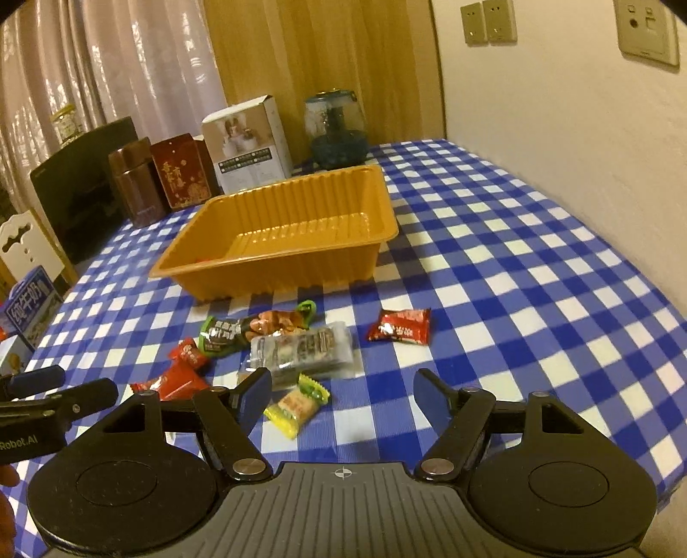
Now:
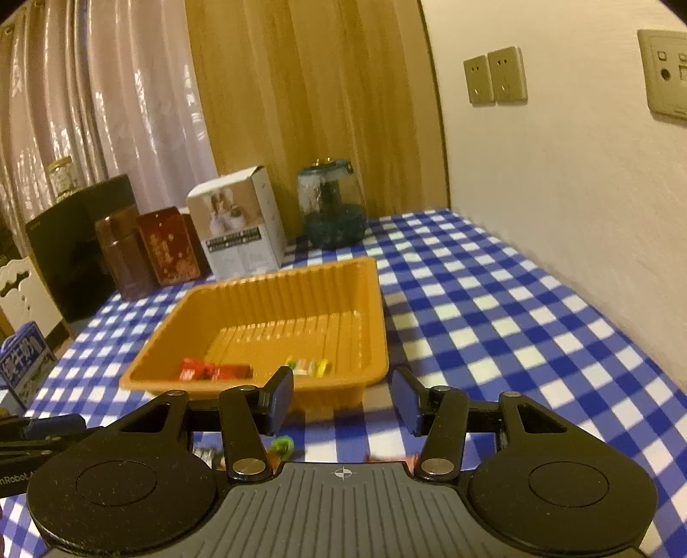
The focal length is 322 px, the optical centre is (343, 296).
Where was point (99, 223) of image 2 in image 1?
[112, 155]
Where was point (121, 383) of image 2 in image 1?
[151, 273]
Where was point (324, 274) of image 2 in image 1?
[335, 179]
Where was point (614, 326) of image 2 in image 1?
[595, 233]
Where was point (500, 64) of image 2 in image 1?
[493, 10]
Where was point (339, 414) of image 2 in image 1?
[353, 285]
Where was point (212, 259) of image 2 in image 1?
[224, 180]
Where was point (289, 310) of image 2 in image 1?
[302, 213]
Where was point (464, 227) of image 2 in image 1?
[459, 152]
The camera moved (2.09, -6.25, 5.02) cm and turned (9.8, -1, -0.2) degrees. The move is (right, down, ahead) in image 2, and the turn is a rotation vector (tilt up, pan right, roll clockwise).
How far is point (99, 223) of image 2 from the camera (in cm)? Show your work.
In image 1: (112, 155)
Lens distortion: too large to triangulate
Depth ≈ 51.7 cm
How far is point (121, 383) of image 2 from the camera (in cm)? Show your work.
In image 1: (151, 273)
Lens distortion: too large to triangulate
Depth ≈ 26.6 cm
